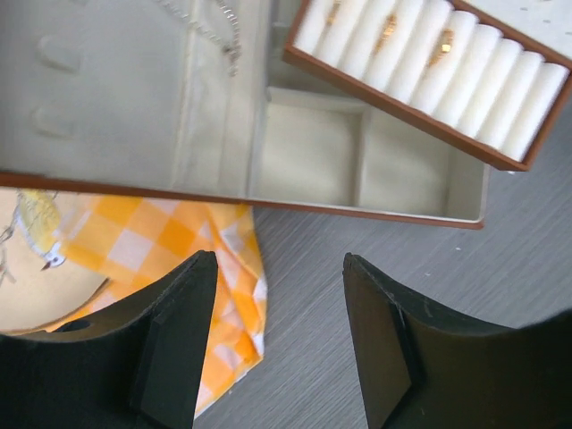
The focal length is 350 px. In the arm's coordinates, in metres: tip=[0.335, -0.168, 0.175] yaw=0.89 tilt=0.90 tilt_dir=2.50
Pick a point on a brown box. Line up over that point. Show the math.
Brown box: pixel (298, 58)
Where the gripper would land: (290, 240)
Gap right in the picture: about 0.009 m
Gap up in the picture: about 0.102 m
Picture right, in the arm's axes = (cos(yaw), sin(yaw)) = (cos(0.89), sin(0.89)) = (0.629, 0.777)
Picture up, in the arm's axes = (-sin(yaw), cos(yaw)) = (-0.777, 0.629)
Move = gap right * picture right + gap up * picture up = 0.009 * (0.629, 0.777) + 0.102 * (-0.777, 0.629) = (-0.074, 0.071) m
New position = tip + move = (0.335, -0.168) + (-0.074, 0.071) = (0.261, -0.097) m
Distance to move = sqrt((-0.074)^2 + 0.071^2) = 0.103 m
Lined up before the move (within 0.02 m)? 0.103 >= 0.02, so no
